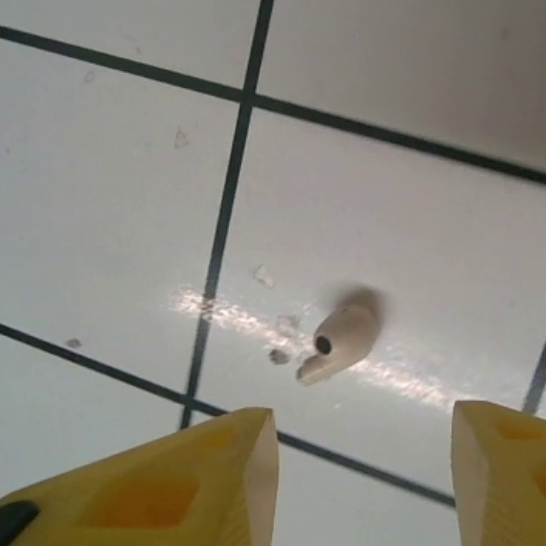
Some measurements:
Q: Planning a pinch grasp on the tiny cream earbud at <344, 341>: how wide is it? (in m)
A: 0.015
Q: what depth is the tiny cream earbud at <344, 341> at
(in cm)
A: 16.5
